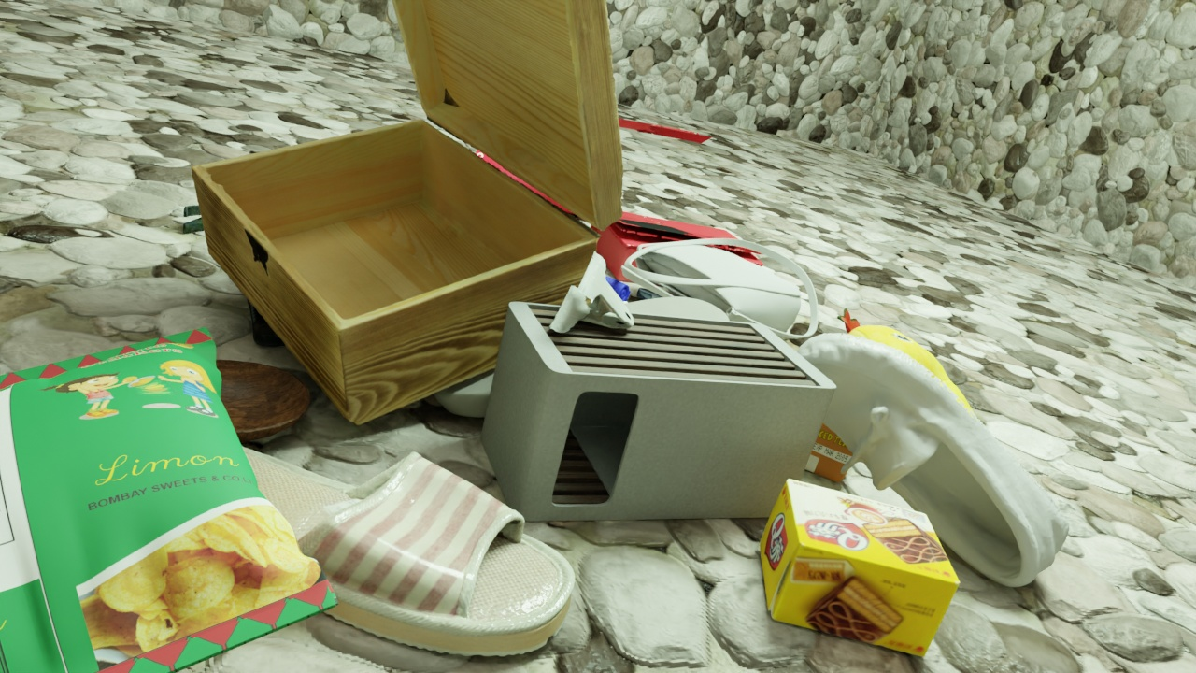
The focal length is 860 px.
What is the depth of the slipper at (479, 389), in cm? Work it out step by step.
Edge pixels: (441, 406), (702, 302)
Physical size across the view ≈ 24.5 cm
Size in the image = √((702 − 441)² + (406 − 302)²) = 281 px
Distance from the camera = focal length × physical size / size in the image = 860 × 24.5 / 281 = 75.0 cm
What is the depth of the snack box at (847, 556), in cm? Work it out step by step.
Edge pixels: (759, 542), (955, 593)
Physical size across the view ≈ 13.6 cm
Size in the image = √((955 − 759)² + (593 − 542)²) = 203 px
Distance from the camera = focal length × physical size / size in the image = 860 × 13.6 / 203 = 57.6 cm
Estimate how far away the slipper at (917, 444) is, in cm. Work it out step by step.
Edge pixels: (801, 346), (1056, 555)
Physical size across the view ≈ 26.0 cm
Size in the image = √((1056 − 801)² + (555 − 346)²) = 330 px
Distance from the camera = focal length × physical size / size in the image = 860 × 26.0 / 330 = 67.8 cm
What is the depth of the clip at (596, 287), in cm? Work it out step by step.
Edge pixels: (549, 325), (633, 324)
Physical size across the view ≈ 6.2 cm
Size in the image = √((633 − 549)² + (325 − 324)²) = 84 px
Distance from the camera = focal length × physical size / size in the image = 860 × 6.2 / 84 = 63.5 cm
